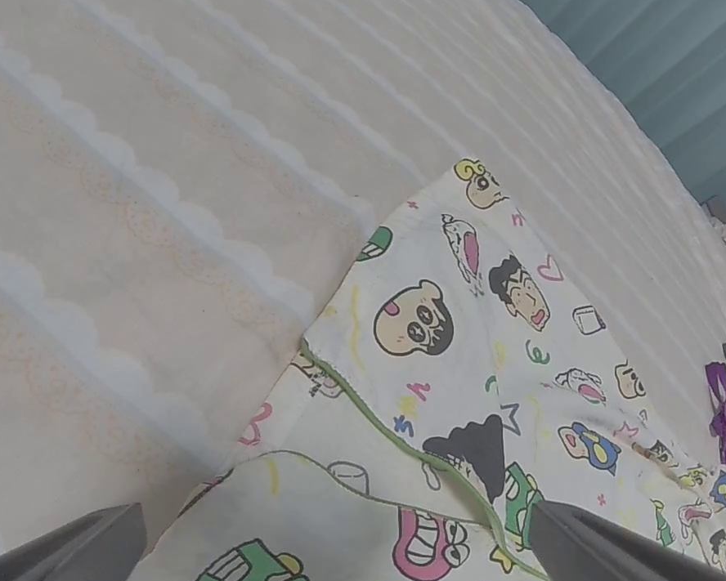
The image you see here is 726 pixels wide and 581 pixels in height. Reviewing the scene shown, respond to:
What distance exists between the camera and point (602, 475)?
0.248 meters

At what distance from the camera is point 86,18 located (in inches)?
8.09

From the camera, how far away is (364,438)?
181 mm

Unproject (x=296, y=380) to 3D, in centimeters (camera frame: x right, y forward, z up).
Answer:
(-2.8, 17.8, -3.8)

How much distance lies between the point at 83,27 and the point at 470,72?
1.337 ft

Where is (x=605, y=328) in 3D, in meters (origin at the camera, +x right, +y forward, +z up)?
(0.212, 0.344, -0.031)

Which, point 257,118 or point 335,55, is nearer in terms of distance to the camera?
point 257,118

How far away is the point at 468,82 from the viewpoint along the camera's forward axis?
442mm

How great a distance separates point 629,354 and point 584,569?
36.9 cm

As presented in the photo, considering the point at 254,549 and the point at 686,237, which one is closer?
the point at 254,549

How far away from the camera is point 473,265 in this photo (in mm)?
262

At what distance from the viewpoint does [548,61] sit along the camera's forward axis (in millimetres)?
738

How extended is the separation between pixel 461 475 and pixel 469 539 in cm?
3.2

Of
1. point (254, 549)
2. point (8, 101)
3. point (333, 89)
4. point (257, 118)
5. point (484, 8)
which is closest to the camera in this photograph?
point (254, 549)

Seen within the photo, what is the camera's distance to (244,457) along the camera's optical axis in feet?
0.496

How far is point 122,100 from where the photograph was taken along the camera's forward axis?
194 mm

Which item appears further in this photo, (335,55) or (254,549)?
(335,55)

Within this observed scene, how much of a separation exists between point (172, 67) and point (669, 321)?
59.3 centimetres

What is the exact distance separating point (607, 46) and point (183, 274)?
1.492 meters

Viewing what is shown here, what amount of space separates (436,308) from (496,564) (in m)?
0.134

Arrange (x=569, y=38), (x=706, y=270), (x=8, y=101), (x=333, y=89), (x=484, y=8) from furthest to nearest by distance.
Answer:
(x=569, y=38) > (x=706, y=270) > (x=484, y=8) > (x=333, y=89) > (x=8, y=101)

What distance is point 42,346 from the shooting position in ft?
0.420

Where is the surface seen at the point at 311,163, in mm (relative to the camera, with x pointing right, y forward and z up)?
(-30, 246, 76)
